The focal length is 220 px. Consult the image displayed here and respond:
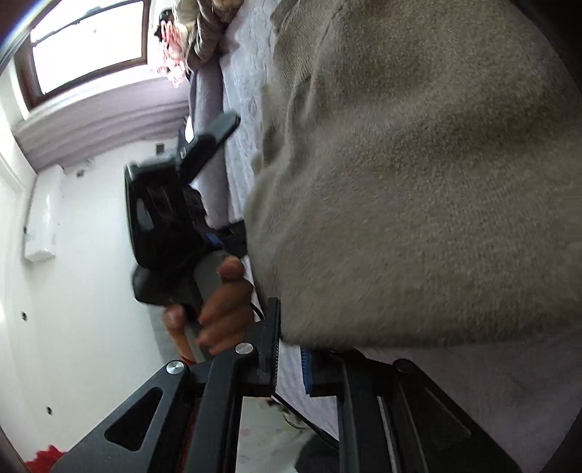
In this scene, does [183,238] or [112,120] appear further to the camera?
[112,120]

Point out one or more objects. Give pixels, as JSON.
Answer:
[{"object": "window", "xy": [87, 40]}, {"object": "sweater", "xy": [418, 182]}]

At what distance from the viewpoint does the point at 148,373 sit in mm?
1227

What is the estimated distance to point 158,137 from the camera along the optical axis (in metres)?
1.820

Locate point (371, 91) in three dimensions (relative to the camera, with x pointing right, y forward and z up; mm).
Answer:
(45, 90, 83)

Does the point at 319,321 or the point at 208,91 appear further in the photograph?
the point at 208,91

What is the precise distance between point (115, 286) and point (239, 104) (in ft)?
5.519

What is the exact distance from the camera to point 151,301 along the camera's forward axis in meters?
0.137

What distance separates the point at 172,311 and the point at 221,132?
128mm

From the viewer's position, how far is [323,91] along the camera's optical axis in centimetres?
11.9

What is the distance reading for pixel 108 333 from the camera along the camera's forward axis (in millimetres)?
1207

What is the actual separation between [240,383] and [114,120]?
2290 mm

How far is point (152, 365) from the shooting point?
125.5 cm

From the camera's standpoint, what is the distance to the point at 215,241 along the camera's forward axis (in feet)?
0.570

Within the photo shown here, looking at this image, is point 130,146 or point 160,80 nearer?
point 160,80

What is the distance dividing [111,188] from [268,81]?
6.756ft

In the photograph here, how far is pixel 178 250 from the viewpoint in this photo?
0.149 meters

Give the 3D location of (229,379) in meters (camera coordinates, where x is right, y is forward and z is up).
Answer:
(-0.019, 0.066, -0.045)
